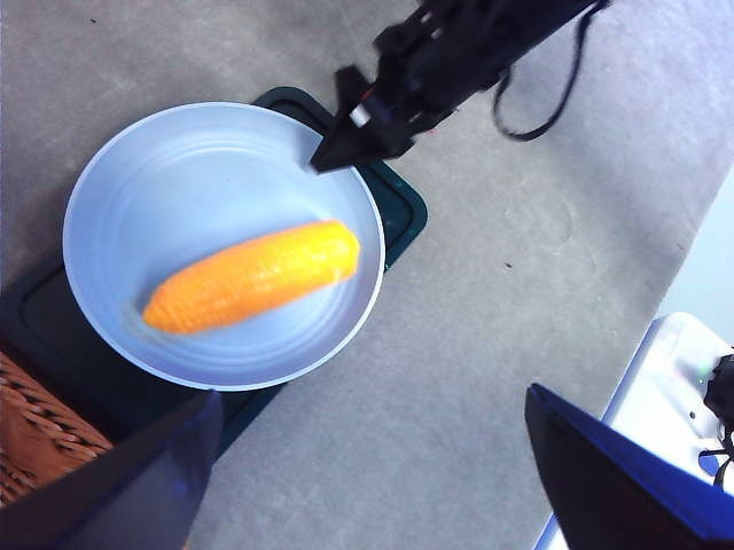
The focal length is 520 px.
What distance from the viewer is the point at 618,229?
48.0 centimetres

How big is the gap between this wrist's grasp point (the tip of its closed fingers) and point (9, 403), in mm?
229

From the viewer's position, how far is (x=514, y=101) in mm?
496

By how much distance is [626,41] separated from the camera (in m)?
0.570

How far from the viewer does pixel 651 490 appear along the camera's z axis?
76mm

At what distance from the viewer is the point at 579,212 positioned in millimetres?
474

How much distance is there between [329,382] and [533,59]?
38.2 cm

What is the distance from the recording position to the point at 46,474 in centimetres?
27.7

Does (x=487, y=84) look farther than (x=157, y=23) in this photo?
No

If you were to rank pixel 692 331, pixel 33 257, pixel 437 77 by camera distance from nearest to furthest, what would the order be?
pixel 437 77 → pixel 33 257 → pixel 692 331

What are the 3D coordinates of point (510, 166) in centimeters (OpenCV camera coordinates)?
(12.2, -9.8, 46.9)

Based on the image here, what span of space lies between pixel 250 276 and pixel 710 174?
0.486 meters

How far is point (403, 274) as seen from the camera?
40.4 centimetres

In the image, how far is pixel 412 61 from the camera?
1.024 feet

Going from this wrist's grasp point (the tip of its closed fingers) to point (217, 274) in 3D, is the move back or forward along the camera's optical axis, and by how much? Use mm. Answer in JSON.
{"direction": "forward", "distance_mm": 193}

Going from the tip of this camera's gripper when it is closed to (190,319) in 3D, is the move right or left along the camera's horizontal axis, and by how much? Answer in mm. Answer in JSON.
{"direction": "left", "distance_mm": 110}

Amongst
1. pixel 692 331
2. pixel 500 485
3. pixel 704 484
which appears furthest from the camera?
pixel 692 331

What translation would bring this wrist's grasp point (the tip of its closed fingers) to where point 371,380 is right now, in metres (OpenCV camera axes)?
(-0.004, 0.045, 0.245)

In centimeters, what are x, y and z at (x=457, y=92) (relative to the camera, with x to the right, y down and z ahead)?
(5.0, -11.3, 32.1)

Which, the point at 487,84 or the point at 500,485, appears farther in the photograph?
the point at 500,485

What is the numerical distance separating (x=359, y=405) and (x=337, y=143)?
0.184 meters

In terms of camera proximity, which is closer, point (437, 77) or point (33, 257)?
point (437, 77)

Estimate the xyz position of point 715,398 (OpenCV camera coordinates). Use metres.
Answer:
(0.282, 0.102, 0.434)

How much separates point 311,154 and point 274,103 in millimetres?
62

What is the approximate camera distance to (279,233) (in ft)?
1.130

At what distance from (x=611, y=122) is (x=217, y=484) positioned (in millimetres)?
481

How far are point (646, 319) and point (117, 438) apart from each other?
16.43 inches
